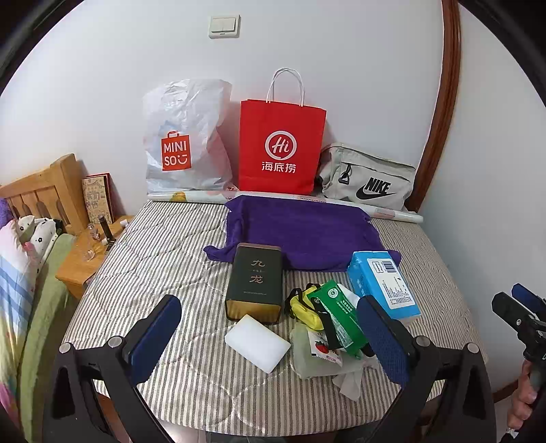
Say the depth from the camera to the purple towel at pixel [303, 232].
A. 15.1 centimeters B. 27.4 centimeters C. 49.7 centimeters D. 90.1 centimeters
C
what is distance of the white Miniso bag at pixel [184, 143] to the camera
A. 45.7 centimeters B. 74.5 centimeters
A
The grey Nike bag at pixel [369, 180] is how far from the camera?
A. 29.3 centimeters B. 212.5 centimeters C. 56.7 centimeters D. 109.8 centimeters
C
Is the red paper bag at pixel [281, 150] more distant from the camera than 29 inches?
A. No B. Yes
A
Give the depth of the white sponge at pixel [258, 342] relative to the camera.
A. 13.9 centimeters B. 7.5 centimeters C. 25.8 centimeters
C
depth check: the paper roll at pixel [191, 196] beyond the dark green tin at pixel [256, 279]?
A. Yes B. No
A
